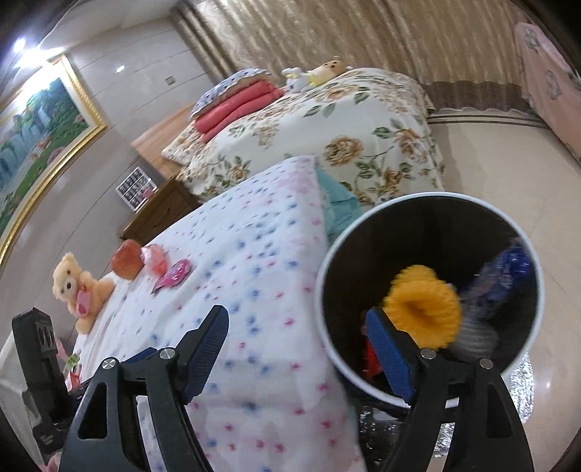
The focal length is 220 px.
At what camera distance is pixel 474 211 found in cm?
16.5

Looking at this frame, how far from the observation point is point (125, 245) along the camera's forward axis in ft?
1.234

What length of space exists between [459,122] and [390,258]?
5.099 ft

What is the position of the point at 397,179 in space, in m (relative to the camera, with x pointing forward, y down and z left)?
(0.702, -0.247, -0.361)

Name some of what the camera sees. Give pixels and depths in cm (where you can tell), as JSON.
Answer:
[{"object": "yellow ruffled ring", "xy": [421, 305]}, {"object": "round white-rimmed trash bin", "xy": [417, 233], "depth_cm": 22.6}]

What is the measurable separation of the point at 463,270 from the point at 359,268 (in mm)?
133

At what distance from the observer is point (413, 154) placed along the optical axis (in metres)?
0.604

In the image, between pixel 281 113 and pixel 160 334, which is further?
pixel 281 113

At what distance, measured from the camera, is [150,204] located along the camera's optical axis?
1.175 meters

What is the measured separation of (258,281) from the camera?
0.675ft

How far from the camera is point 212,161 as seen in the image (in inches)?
44.87

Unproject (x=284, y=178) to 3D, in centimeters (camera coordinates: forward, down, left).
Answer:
(32.5, -10.7, 1.7)

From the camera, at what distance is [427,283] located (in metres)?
0.136

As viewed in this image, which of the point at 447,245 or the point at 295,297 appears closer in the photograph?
the point at 295,297

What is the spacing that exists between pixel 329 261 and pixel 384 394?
0.124m

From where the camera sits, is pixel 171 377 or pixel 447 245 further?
pixel 447 245

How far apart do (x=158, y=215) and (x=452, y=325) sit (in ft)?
4.909

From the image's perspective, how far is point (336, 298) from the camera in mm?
197
